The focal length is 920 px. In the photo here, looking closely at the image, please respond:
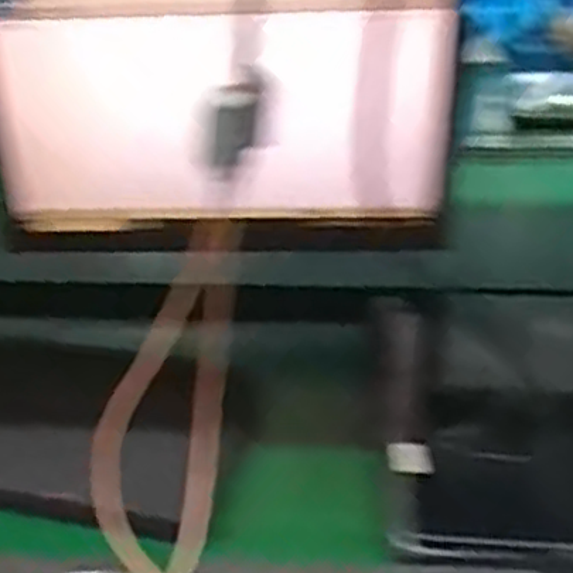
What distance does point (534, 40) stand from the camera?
142.7cm

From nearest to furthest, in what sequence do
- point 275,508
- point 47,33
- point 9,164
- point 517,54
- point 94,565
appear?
point 94,565 → point 275,508 → point 47,33 → point 9,164 → point 517,54

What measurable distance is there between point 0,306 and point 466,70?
0.92m

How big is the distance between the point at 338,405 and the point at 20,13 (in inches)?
14.62

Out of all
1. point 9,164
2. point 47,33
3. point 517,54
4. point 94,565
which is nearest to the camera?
point 94,565

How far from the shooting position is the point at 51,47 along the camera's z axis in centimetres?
67.1

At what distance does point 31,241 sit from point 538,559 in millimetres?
464

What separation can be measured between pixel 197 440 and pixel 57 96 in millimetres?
333

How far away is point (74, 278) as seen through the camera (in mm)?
768

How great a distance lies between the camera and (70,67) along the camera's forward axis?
689 millimetres

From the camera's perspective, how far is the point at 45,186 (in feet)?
2.53

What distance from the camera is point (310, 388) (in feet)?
2.29

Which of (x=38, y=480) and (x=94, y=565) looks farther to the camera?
(x=38, y=480)

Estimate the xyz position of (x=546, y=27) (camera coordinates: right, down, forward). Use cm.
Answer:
(39.6, -39.5, 141.8)

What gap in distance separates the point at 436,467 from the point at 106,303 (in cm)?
33.5

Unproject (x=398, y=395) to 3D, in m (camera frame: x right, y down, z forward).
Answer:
(0.082, 0.080, 0.693)

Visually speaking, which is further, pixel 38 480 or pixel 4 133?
pixel 4 133

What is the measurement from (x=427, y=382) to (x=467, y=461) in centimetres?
14.2

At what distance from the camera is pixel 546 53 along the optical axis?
144.0cm

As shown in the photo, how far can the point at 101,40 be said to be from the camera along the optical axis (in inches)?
26.78

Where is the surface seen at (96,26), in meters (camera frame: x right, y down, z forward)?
(-0.141, -0.194, 0.672)

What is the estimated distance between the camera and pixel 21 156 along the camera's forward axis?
73.9 centimetres
